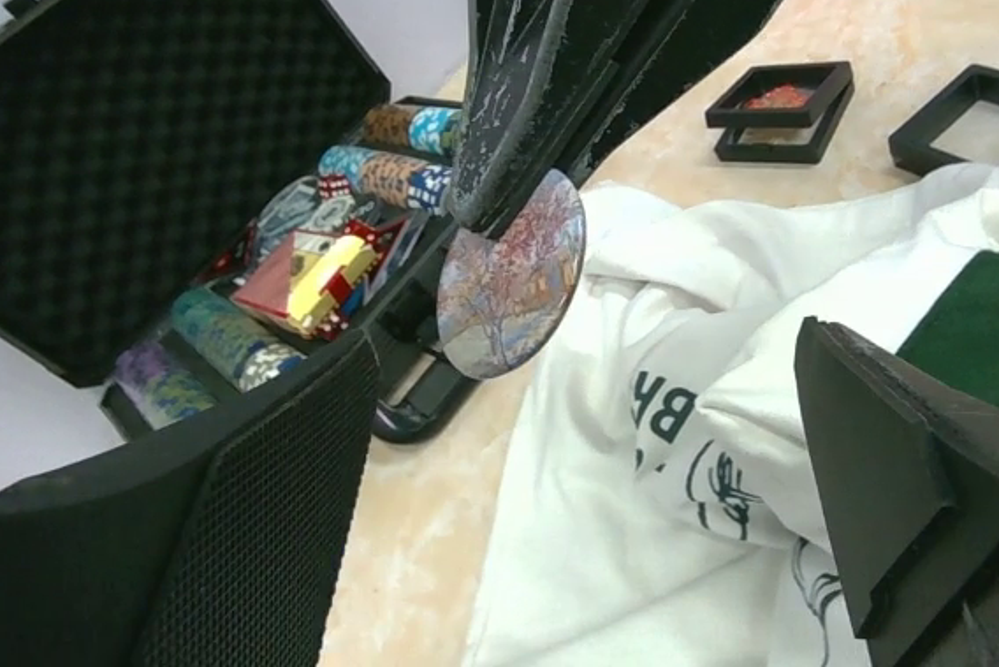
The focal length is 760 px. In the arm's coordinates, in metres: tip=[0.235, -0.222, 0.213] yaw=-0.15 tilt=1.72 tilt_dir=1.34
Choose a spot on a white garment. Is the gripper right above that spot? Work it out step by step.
White garment: at (658, 560)
Going straight down, the gripper lands at: (596, 343)
Gap right in the image ≈ -0.068 m, ignoring height (the point only appears right of the landing spot because of the viewpoint)
Gap up in the image ≈ 0.057 m, ignoring height (the point only appears below the landing spot because of the viewpoint)
Image right, in the arm's axes = (cos(yaw), sin(yaw)) = (cos(-0.15), sin(-0.15)) = (0.989, -0.149)
Image up, in the arm's axes = (-sin(yaw), cos(yaw)) = (0.149, 0.989)
Move = gap right × image right + gap up × image up = -0.068 × (0.989, -0.149) + 0.057 × (0.149, 0.989) = (-0.059, 0.067) m
Goal = tip + move = (0.235, -0.222) + (-0.059, 0.067) = (0.176, -0.155) m
Distance to move = √((-0.059)² + 0.067²) = 0.089 m
Lined up (within 0.02 m)? 0.089 ≥ 0.02, so no
